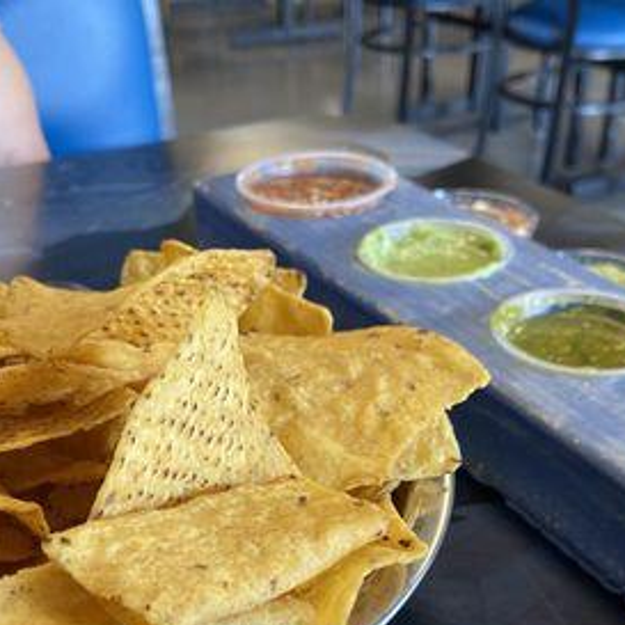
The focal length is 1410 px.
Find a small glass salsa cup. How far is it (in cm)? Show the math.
Position in the image: (317, 184)
Endpoints: (236, 186), (394, 179)
Size in pixels = √((394 − 236)² + (186 − 179)²) = 158 px
True size ≈ 7.2 cm
Depth = focal length × true size / size in pixels = 1410 × 7.2 / 158 = 64.3 cm
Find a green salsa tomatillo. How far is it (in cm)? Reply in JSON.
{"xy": [580, 333], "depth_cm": 50.7}
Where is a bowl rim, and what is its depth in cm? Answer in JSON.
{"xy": [587, 296], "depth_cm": 52.1}
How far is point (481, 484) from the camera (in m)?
0.495
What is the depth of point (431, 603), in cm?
44.7
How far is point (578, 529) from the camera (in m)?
0.456
